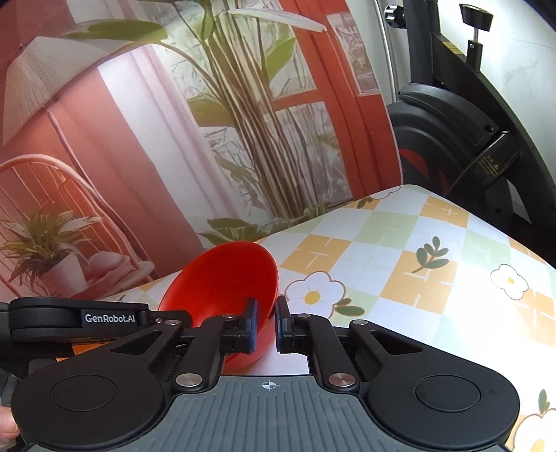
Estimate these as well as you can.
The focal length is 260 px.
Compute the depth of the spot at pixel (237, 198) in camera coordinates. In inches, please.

~17.0in

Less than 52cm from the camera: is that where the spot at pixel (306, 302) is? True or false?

true

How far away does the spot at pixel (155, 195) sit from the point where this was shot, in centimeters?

~40.5cm

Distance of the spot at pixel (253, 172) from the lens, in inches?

~16.2in

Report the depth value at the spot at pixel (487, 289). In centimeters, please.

~14.9cm

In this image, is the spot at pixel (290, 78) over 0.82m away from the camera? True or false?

false

